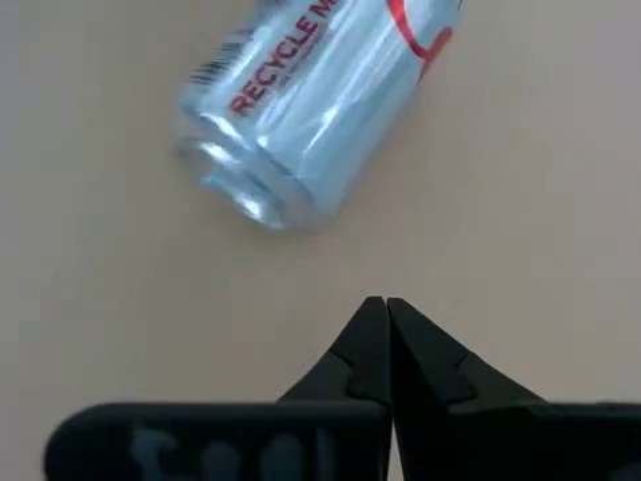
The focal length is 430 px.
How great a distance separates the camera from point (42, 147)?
17.8cm

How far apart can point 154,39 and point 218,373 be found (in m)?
0.144

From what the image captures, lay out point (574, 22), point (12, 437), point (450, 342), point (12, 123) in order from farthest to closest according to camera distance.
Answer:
point (574, 22) > point (12, 123) > point (12, 437) > point (450, 342)

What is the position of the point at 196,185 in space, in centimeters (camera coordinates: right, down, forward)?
(-5.0, -2.3, 18.0)

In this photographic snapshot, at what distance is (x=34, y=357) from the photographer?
162mm

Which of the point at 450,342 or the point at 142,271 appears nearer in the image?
the point at 450,342

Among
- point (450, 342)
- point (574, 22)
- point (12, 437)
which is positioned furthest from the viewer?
point (574, 22)

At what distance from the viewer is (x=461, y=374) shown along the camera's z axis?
65mm

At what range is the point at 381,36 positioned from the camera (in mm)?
136

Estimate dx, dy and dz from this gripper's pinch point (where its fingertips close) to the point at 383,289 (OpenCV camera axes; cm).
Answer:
(1.0, 0.1, 7.0)

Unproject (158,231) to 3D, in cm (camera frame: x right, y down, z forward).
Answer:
(-6.4, -0.3, 17.5)

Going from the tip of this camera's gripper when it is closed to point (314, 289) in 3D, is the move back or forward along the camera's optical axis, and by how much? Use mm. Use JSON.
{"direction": "forward", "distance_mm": 67}

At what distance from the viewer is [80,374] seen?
16.3 cm

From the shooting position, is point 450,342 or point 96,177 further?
point 96,177

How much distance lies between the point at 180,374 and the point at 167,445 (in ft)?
0.463

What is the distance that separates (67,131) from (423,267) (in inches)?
6.16

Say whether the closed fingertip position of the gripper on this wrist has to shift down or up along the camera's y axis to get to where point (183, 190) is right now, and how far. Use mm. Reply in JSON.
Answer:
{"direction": "up", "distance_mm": 39}

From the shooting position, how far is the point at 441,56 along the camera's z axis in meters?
0.201

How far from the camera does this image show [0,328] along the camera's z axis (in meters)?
0.163

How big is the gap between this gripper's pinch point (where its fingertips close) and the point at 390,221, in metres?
0.081

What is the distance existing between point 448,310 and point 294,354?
0.216 ft

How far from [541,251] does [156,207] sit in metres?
0.165

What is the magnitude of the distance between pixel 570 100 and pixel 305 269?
0.153 meters

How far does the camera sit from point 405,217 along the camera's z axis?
0.185 meters

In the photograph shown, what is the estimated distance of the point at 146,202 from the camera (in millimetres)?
177

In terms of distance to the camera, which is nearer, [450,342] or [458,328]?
[450,342]

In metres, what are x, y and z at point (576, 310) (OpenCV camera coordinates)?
(0.113, 0.031, 0.183)
